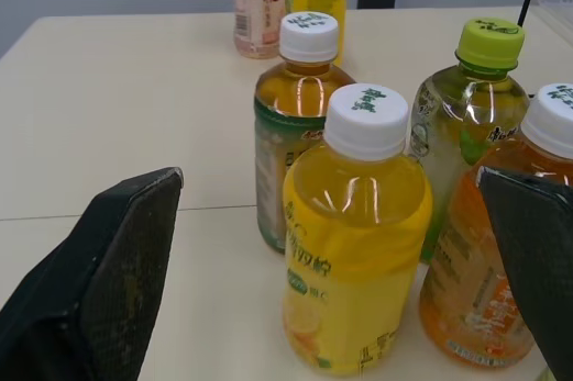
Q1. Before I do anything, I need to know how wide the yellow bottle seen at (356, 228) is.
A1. Around 0.055 m across.

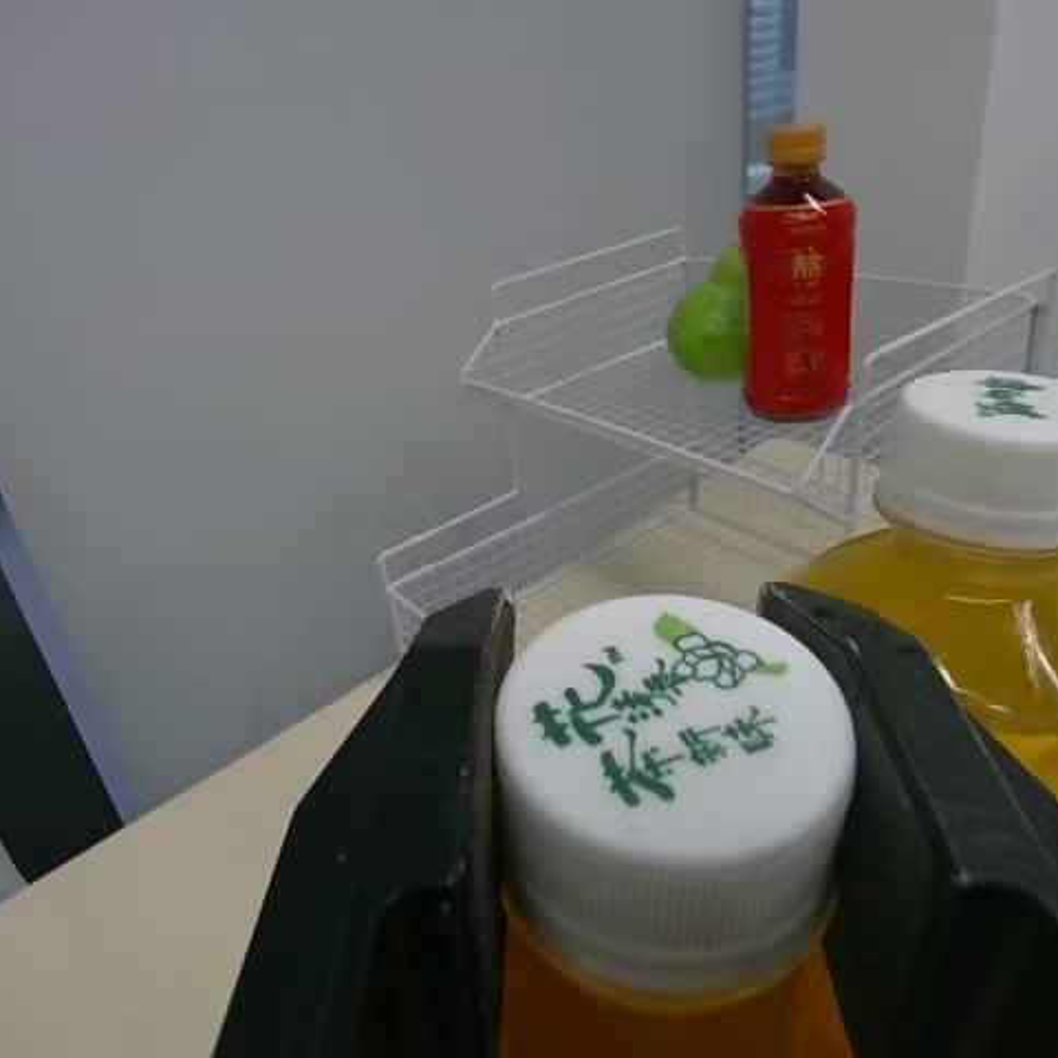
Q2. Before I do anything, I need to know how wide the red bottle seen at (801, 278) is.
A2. Around 0.047 m across.

